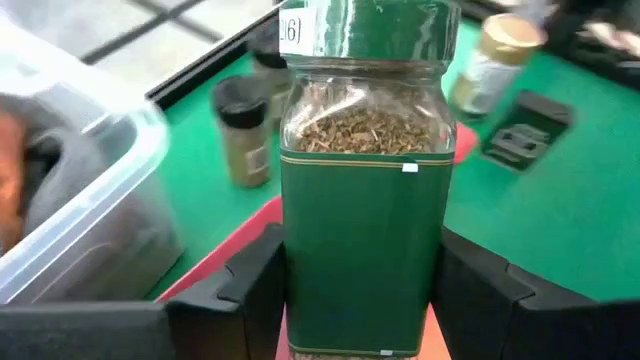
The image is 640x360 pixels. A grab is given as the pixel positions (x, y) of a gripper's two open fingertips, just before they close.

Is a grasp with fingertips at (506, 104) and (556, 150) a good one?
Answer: Yes

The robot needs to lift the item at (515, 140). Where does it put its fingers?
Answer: [[494, 110], [563, 141]]

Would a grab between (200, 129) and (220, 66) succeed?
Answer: No

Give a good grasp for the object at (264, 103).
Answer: [[203, 124], [282, 116]]

